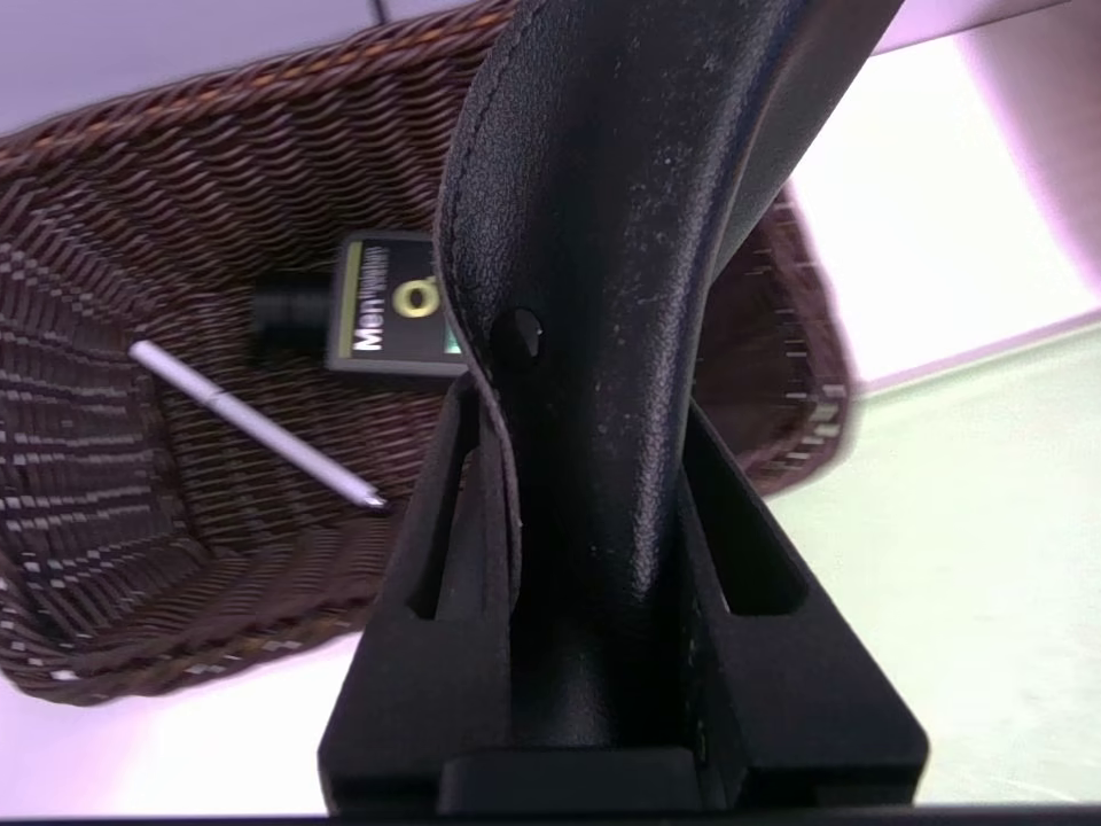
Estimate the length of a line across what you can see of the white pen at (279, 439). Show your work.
Physical span: about 13.9 cm
Opposite edges: (132, 344), (385, 508)
Apparent span = sqrt((385 - 132)^2 + (508 - 344)^2) = 302 px
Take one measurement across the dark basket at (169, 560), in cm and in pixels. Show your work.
Physical span: about 20.4 cm
Opposite edges: (179, 83), (330, 638)
Apparent span = sqrt((330 - 179)^2 + (638 - 83)^2) = 575 px
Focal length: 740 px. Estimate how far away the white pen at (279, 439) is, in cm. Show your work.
Depth = focal length * physical span / apparent span = 740 * 13.9 / 302 = 34.1 cm
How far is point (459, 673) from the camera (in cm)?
7.0
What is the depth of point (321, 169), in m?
0.306
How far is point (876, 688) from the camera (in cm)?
6.8
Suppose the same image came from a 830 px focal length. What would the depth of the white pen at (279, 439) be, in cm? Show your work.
Depth = focal length * physical span / apparent span = 830 * 13.9 / 302 = 38.2 cm
